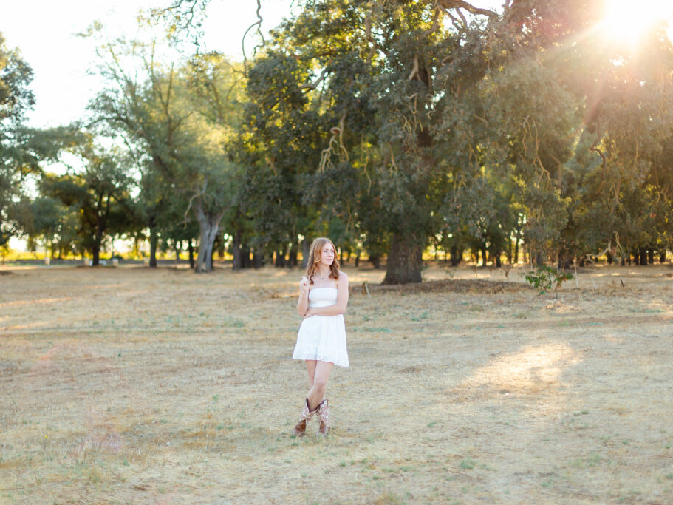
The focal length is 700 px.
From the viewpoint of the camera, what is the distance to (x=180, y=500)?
16.2 feet

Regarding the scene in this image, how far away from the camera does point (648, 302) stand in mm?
18639

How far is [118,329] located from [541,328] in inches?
350

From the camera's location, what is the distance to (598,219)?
69.2 feet

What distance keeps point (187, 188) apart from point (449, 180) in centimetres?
2361

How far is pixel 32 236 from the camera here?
41.6m

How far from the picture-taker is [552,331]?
13.2 m

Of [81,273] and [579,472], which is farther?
[81,273]

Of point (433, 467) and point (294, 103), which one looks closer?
point (433, 467)

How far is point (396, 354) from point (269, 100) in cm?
1320

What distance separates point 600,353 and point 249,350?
562cm

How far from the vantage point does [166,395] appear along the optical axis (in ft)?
27.6

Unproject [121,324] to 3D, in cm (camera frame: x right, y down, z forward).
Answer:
(-500, 167, 1613)

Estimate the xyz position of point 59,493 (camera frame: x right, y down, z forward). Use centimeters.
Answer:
(-201, 175, 504)

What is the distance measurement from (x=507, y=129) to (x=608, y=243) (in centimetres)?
521

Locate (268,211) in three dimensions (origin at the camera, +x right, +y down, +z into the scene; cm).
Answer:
(-221, -135, 2261)

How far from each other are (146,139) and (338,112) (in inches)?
925

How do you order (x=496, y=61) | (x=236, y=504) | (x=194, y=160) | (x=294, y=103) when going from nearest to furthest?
1. (x=236, y=504)
2. (x=496, y=61)
3. (x=294, y=103)
4. (x=194, y=160)

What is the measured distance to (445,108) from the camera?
19.4 meters

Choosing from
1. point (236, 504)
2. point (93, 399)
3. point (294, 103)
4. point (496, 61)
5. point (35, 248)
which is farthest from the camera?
point (35, 248)

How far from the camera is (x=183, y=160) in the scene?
42.0 m

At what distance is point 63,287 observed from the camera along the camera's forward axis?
30221 mm

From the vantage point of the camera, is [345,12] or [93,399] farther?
[345,12]
